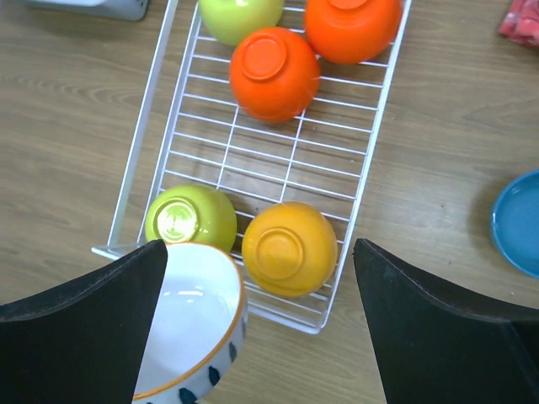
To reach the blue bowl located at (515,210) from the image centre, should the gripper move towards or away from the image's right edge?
towards
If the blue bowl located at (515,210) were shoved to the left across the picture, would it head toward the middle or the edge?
the middle
